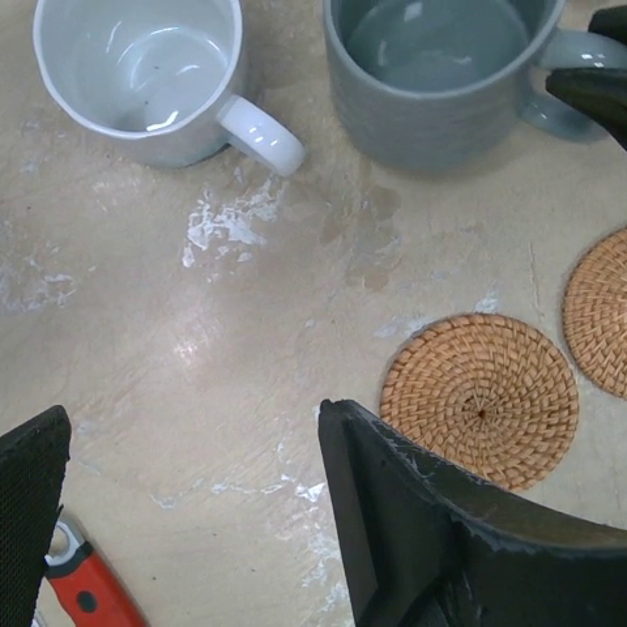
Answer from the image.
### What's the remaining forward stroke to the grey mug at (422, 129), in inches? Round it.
6 in

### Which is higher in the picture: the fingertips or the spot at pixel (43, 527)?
the fingertips

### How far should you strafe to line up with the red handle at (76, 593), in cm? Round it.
9 cm to the left

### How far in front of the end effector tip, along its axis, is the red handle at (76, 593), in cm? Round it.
2 cm

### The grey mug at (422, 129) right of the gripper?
yes

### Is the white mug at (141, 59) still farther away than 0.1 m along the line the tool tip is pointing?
yes

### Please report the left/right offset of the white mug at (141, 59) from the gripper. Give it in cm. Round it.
4 cm to the left

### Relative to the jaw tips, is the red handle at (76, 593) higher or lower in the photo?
lower

